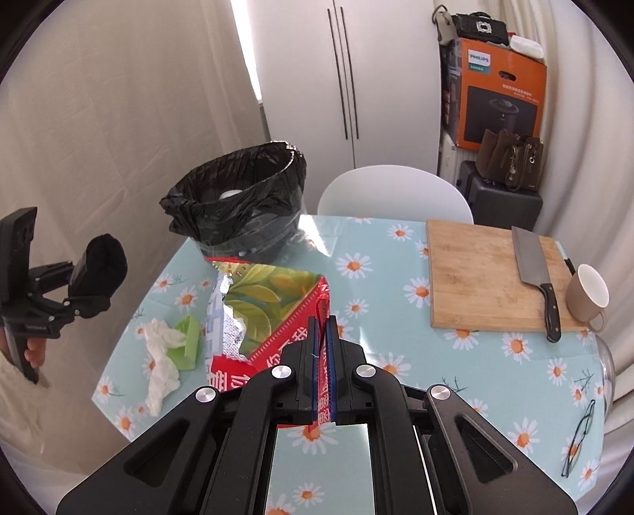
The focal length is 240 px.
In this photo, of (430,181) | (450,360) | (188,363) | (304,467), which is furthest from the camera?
(430,181)

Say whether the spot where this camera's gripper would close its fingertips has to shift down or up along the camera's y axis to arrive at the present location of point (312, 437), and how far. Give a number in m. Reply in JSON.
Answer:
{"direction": "down", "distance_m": 0.184}

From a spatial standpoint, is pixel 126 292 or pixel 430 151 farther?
pixel 430 151

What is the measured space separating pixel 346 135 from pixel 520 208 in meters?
0.978

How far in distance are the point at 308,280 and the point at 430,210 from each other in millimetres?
483

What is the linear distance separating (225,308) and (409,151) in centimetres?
137.5

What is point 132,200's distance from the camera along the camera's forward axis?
579mm

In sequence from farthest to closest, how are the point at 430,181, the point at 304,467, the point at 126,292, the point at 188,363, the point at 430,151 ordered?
the point at 430,151 > the point at 126,292 > the point at 430,181 > the point at 188,363 > the point at 304,467

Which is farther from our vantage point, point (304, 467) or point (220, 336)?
point (304, 467)

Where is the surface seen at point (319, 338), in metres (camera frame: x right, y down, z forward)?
(0.002, 0.034, 0.108)

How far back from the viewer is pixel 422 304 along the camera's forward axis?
365 millimetres

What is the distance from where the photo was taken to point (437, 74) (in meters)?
0.830

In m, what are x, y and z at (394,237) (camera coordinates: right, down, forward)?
(0.160, -0.054, 0.482)

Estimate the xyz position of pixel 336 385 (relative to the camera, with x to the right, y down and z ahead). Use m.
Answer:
(0.007, 0.041, 0.075)

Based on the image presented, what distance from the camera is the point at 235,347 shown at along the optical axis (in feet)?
0.447

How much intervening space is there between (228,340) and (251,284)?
0.125 feet

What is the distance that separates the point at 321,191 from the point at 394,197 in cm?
106.1

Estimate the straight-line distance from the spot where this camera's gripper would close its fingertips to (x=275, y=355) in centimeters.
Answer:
3.1

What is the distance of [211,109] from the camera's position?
0.829 m

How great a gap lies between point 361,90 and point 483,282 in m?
1.149

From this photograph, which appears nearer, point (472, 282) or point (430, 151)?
point (472, 282)

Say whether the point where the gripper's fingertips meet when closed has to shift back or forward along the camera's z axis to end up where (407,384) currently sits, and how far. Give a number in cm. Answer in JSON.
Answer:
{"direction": "forward", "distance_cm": 15.3}

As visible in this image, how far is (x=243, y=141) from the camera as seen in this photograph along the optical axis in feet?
3.628

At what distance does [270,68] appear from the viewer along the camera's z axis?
1.011 m

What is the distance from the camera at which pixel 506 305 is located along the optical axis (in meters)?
0.309

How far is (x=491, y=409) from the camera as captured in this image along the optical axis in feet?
0.732

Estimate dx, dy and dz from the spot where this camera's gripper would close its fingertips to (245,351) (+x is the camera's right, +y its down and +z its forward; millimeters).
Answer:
(-43, 16, 6)
